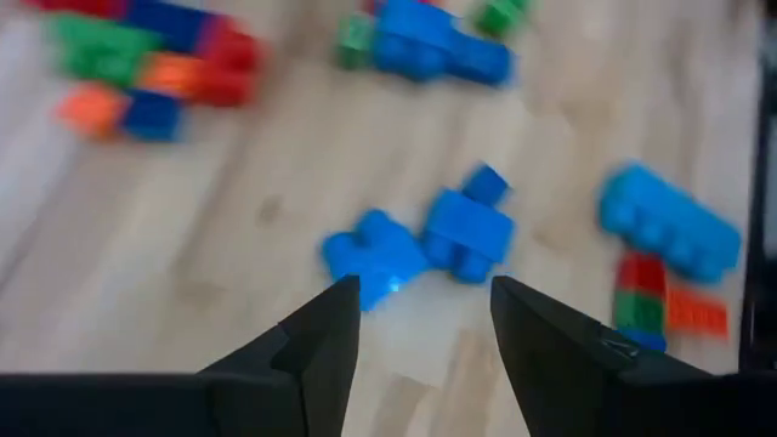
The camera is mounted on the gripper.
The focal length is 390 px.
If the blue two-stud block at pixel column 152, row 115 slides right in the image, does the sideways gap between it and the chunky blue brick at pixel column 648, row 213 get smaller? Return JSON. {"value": "yes"}
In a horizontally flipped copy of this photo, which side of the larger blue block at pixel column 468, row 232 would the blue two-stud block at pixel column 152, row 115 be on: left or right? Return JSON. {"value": "right"}
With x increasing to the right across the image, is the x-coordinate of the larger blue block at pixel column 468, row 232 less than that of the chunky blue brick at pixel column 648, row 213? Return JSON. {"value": "yes"}
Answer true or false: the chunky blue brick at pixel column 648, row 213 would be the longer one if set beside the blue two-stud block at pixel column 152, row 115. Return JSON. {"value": "true"}
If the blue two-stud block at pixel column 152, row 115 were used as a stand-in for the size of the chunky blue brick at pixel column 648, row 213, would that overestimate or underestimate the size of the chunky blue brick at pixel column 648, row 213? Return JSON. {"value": "underestimate"}
